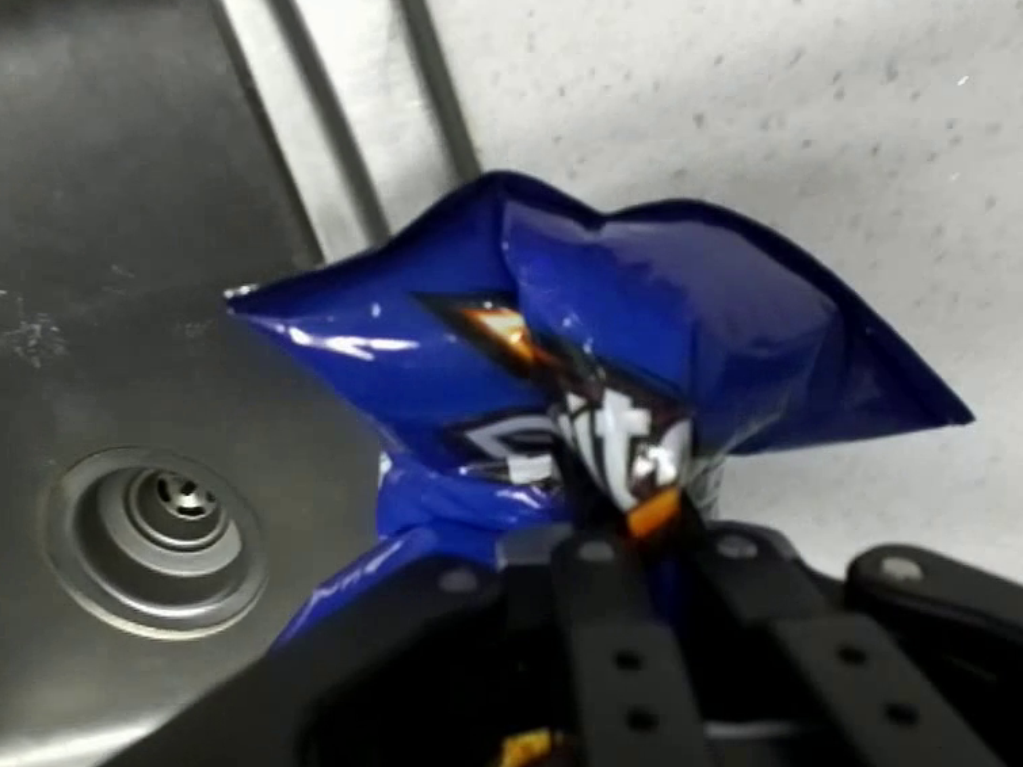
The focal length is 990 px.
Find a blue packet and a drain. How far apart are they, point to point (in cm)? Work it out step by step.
Blue packet: at (641, 340), depth: about 13.6 cm
Drain: at (147, 534), depth: about 52.9 cm
Gap across the image: about 19.8 cm
Depth gap = 52.9 - 13.6 = 39.3 cm
Total distance = sqrt(gap across the image^2 + depth gap^2) = sqrt(19.8^2 + 39.3^2) = 44.0 cm
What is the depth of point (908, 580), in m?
0.117
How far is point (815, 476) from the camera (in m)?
0.307
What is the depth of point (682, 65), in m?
0.253
